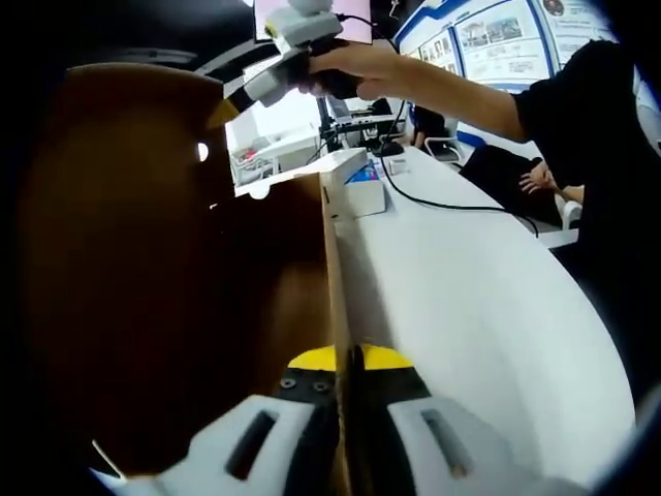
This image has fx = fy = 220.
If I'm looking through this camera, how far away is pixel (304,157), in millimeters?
approximately 2053 mm
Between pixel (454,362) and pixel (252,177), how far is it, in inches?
approximately 106.0 in
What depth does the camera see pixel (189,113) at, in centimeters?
approximately 15.0 cm
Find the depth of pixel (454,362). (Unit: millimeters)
approximately 127 mm
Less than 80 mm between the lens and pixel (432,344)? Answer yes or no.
no
